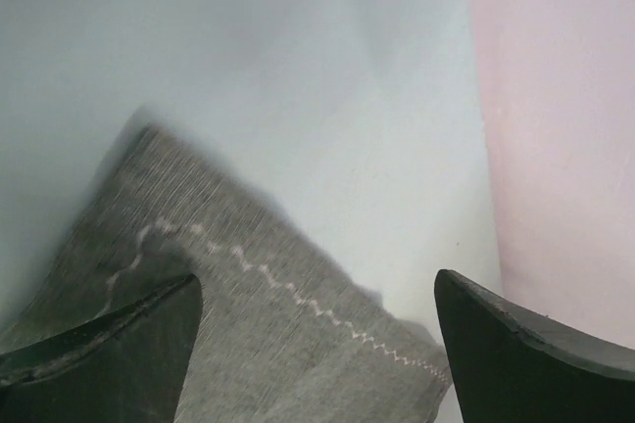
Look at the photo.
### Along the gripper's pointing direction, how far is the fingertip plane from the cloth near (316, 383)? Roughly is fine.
6 mm

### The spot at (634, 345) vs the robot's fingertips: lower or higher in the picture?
lower

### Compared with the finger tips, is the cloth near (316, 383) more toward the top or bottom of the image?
bottom

